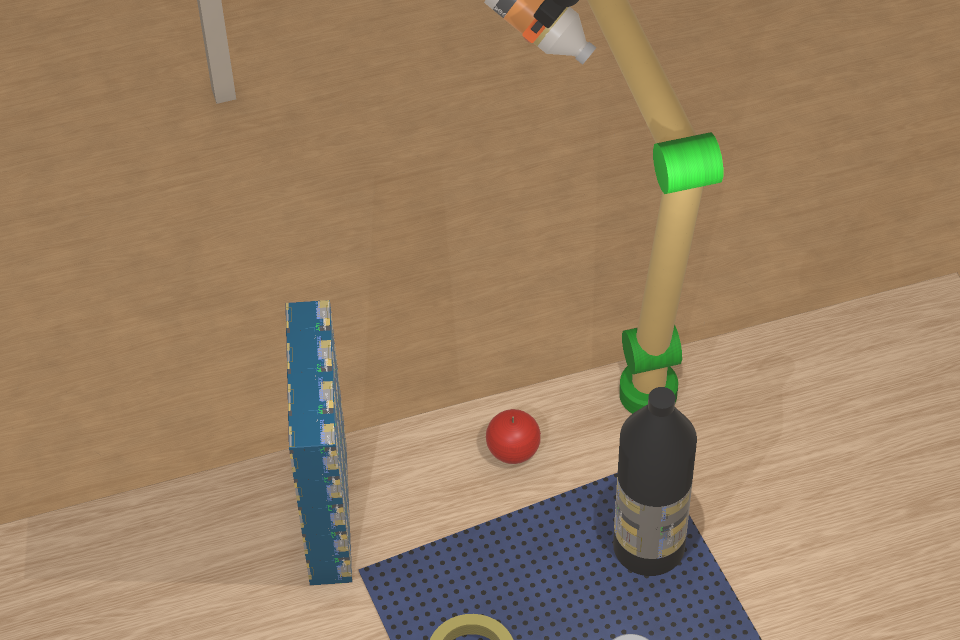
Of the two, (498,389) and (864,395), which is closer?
(864,395)

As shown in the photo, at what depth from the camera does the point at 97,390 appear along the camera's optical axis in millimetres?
3876

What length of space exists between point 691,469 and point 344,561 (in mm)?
435

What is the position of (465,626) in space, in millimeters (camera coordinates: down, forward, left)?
(363, 2574, 17)

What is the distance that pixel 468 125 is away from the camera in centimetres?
425.3

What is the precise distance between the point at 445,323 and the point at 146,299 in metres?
0.56

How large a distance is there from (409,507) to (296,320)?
1.076ft

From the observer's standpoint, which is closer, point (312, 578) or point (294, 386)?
point (294, 386)

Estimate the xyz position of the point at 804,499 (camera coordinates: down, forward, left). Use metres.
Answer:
(0.223, 2.702, -0.404)

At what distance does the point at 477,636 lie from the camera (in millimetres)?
2588

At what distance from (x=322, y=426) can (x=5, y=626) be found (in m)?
0.51

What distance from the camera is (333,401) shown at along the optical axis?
2439mm

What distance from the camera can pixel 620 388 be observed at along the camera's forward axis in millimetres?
2778

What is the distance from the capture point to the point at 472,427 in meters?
2.78

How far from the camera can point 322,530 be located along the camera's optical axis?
2540 mm

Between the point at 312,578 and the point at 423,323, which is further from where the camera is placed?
the point at 423,323

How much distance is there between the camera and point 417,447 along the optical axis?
2758 mm
